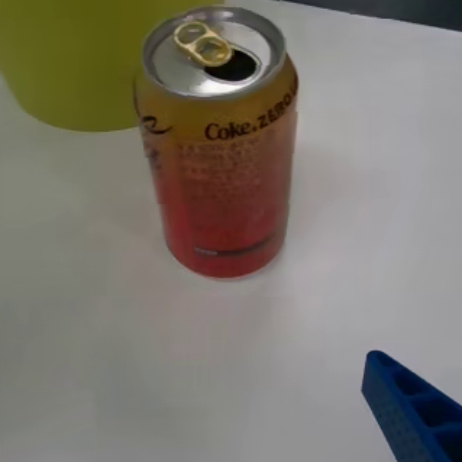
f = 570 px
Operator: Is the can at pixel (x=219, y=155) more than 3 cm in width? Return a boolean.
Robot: true
